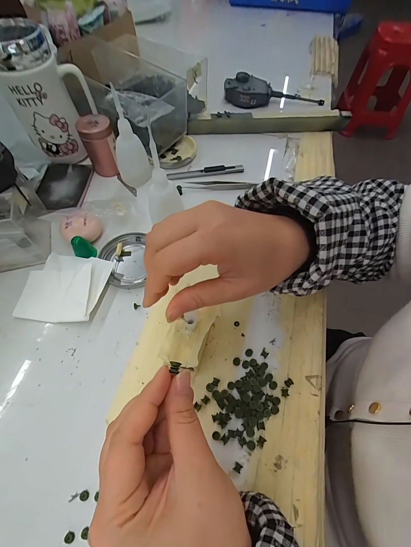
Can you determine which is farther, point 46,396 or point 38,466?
point 46,396

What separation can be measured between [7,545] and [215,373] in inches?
8.17

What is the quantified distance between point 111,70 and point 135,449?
55.8 centimetres

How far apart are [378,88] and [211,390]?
2.422 metres

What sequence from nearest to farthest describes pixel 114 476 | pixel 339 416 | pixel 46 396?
pixel 114 476, pixel 46 396, pixel 339 416

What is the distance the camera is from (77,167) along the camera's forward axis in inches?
16.64

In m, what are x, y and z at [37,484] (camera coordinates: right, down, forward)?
(-0.141, 0.180, 0.193)

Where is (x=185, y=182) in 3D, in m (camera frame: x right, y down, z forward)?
(-0.028, -0.128, 0.400)

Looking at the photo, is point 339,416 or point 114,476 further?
point 339,416

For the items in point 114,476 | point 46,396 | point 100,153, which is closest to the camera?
point 114,476

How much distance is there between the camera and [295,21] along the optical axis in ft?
2.885

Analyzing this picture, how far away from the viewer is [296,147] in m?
0.449

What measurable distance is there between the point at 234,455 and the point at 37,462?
0.172 metres

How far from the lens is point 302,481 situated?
0.186 metres

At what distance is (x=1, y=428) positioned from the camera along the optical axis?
0.720 feet

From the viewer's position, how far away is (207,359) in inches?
9.82

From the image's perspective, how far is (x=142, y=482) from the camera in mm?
116

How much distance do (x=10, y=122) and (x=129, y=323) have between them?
0.336 m

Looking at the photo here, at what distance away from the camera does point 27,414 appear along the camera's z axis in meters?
0.225

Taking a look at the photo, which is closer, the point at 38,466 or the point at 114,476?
the point at 114,476

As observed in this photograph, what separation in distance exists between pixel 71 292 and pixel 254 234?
220 millimetres

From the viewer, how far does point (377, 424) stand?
0.602 ft

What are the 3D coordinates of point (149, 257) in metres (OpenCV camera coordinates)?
(-0.039, -0.008, 0.181)
